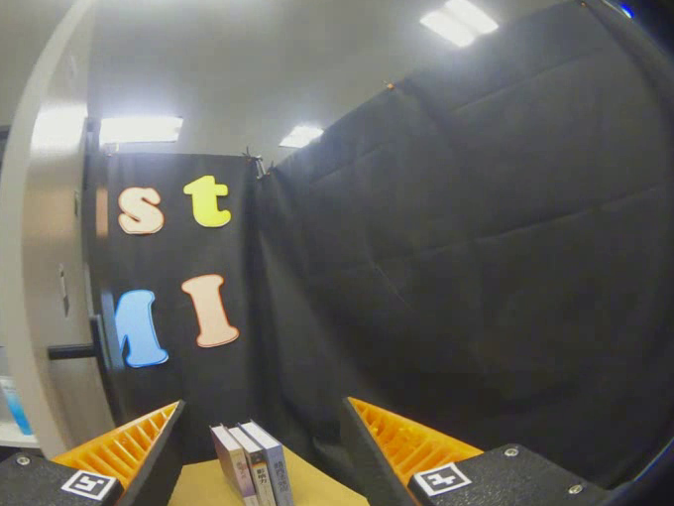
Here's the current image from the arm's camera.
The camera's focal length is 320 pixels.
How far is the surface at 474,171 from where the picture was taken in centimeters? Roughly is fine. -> 74
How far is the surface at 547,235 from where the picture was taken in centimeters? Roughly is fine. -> 61
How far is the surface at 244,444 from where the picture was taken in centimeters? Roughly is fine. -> 51
